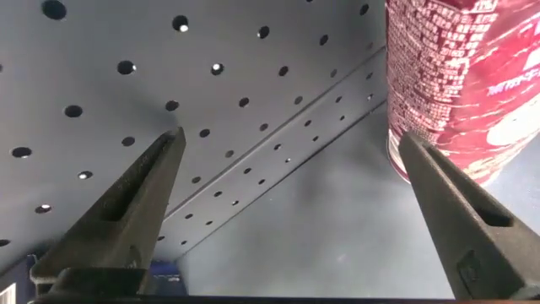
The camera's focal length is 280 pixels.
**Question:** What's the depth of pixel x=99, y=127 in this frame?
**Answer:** 10.3 centimeters

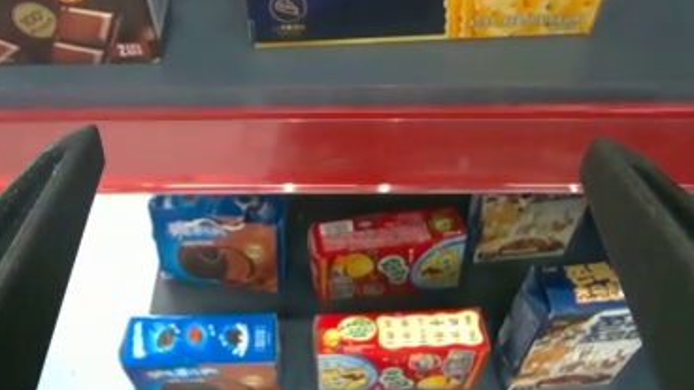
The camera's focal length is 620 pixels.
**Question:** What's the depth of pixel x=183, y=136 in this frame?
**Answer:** 25.8 centimeters

